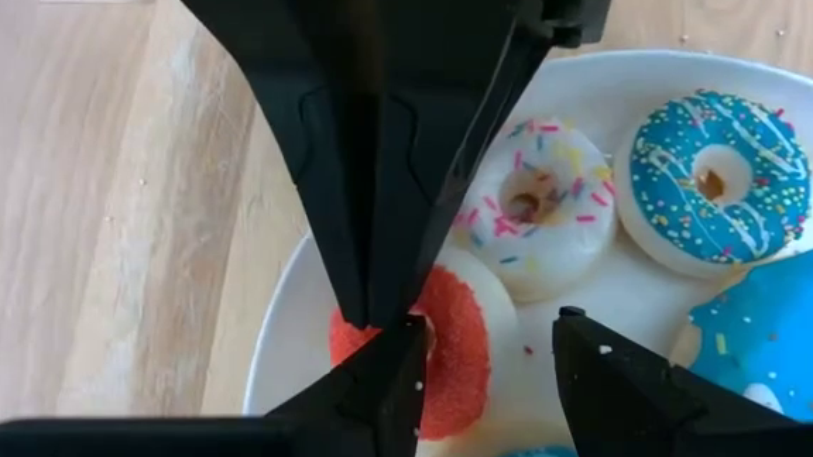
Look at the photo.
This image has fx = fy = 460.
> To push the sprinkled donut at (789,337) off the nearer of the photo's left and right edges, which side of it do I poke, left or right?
left
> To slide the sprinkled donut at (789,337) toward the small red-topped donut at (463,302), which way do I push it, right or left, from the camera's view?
left
